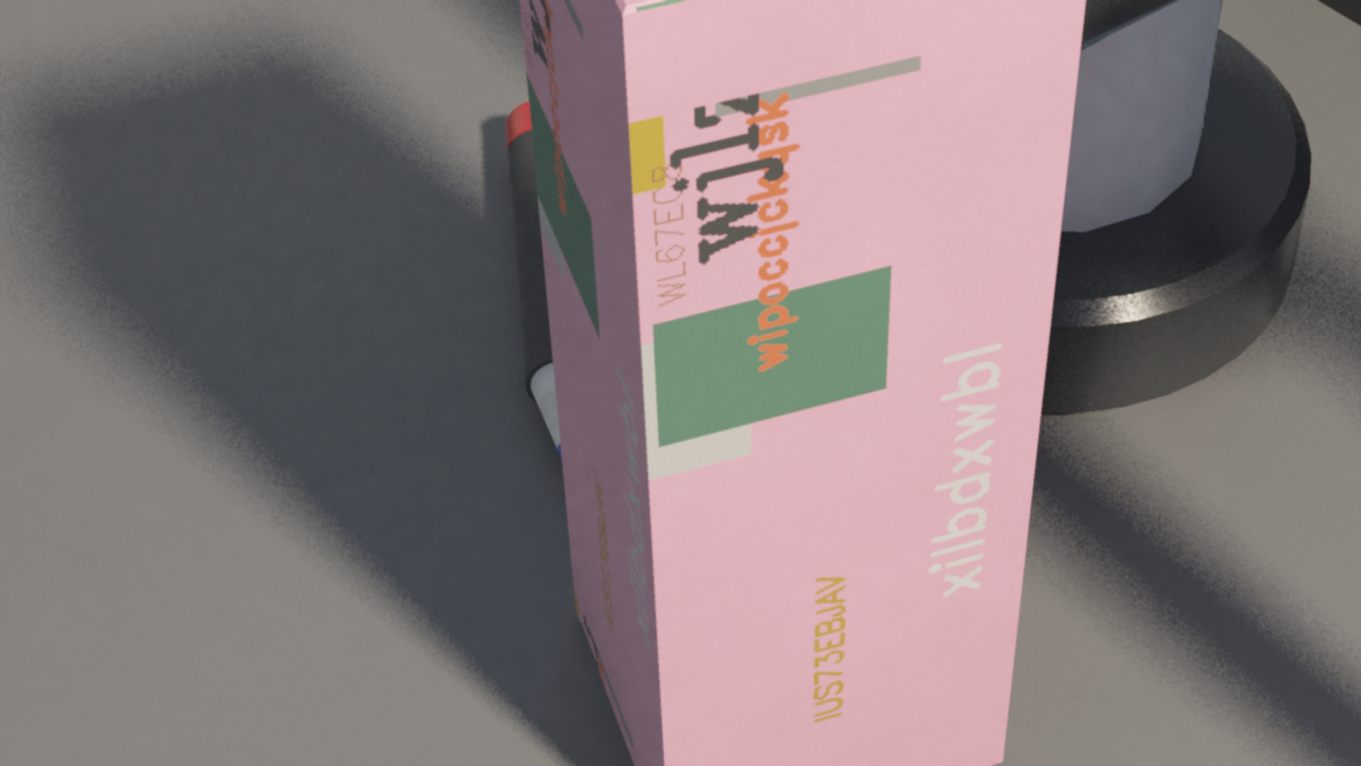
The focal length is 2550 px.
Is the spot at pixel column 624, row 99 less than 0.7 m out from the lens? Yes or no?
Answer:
Yes
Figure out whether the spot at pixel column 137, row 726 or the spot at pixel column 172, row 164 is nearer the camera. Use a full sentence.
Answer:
Between the spot at pixel column 172, row 164 and the spot at pixel column 137, row 726, the one that comes first in depth is the spot at pixel column 137, row 726.
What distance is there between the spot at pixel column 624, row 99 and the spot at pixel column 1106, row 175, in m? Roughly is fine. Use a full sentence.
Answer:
The actual distance between the spot at pixel column 624, row 99 and the spot at pixel column 1106, row 175 is close to 0.22 m.
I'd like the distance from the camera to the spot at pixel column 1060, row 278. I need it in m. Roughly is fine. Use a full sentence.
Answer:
The spot at pixel column 1060, row 278 appears at a camera distance of 0.55 m.
